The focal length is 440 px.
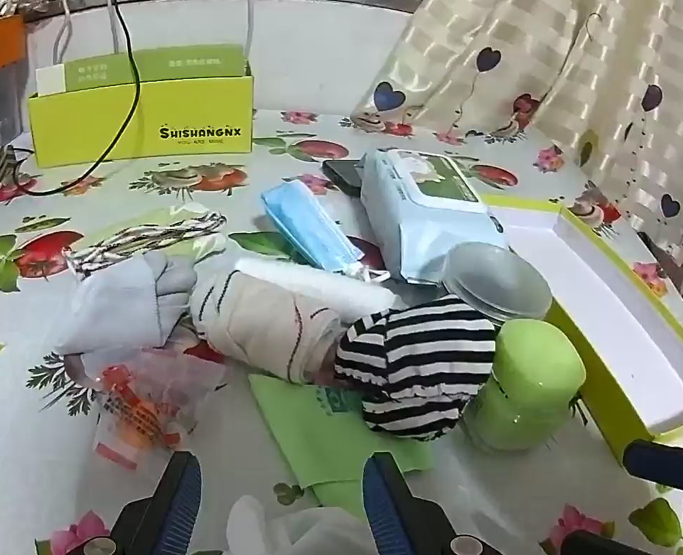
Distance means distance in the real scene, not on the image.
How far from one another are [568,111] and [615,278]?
419 millimetres

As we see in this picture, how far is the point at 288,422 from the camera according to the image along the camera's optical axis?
206 mm

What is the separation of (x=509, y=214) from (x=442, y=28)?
33.8 cm

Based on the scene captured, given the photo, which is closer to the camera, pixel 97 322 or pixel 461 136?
pixel 97 322

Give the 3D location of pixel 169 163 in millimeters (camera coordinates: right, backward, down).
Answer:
(-190, -462, -137)

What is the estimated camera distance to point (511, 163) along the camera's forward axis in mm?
630

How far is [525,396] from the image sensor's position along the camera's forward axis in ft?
0.622

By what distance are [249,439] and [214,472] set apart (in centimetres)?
2.5

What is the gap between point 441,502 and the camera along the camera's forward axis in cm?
19.0

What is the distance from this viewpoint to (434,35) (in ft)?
1.913

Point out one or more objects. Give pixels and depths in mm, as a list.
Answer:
- green cloth [324, 430]: 204 mm
- plastic wrapper [146, 402]: 181 mm
- rolled beige sock [260, 317]: 218 mm
- blue face mask [310, 228]: 308 mm
- black-and-white striped cloth [413, 367]: 201 mm
- grey glove [125, 303]: 217 mm

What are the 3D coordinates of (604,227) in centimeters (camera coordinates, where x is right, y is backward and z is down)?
(33.4, -48.2, -7.6)

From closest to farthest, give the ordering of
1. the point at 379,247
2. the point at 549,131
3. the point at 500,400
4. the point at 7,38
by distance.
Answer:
the point at 500,400 → the point at 379,247 → the point at 7,38 → the point at 549,131

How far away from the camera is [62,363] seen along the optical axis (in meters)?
0.218

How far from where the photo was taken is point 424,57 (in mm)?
600

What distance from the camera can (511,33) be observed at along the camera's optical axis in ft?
1.775

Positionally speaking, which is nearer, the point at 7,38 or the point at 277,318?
the point at 277,318

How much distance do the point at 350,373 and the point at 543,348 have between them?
0.100 metres
